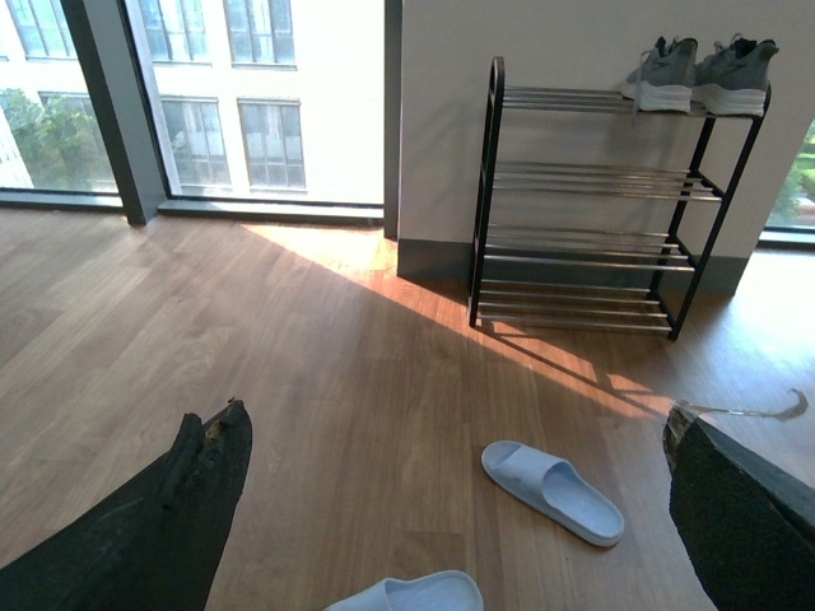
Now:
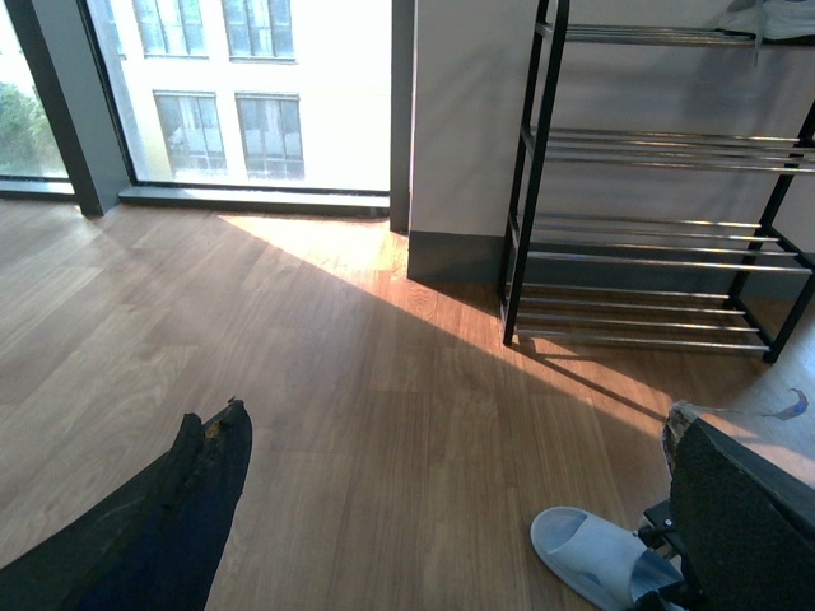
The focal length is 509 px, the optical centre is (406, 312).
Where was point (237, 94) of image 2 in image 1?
[239, 100]
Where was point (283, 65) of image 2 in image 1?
[284, 71]
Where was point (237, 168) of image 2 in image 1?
[239, 171]
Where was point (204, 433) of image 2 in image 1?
on the gripper
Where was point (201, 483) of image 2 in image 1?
on the gripper
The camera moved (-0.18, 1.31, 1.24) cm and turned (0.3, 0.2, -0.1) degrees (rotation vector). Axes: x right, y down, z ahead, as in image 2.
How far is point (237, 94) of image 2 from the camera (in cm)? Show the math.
Same point in image 1: (239, 100)
Lens distortion: small
Corrected for the turn = (239, 100) rotated by (-0.3, -0.2, 0.1) degrees = (238, 103)
Shift in y = 103 - 94 = 9 px, too small to triangulate
Estimated depth: about 142.7 cm
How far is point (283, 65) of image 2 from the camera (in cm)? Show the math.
Same point in image 1: (284, 71)
Lens distortion: small
Corrected for the turn = (284, 71) rotated by (-0.3, -0.2, 0.1) degrees = (283, 74)
Shift in y = 74 - 65 = 9 px, too small to triangulate
Estimated depth: about 137.4 cm
